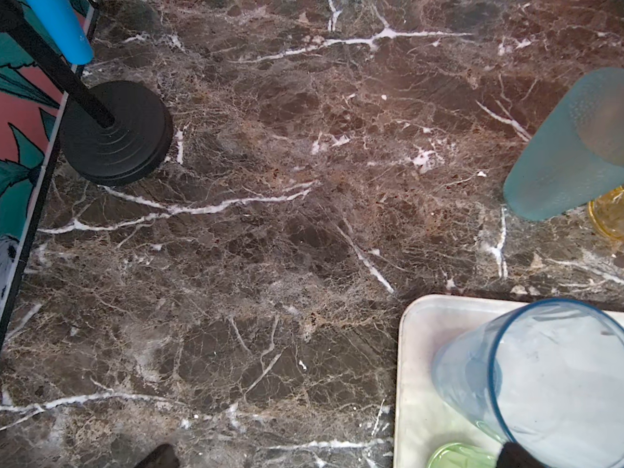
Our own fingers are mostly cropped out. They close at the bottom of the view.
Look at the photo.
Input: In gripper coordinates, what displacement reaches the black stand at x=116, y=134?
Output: left by 22.5 centimeters, up by 6.0 centimeters, forward by 29.7 centimeters
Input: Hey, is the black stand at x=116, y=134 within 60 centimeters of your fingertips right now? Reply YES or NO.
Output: YES
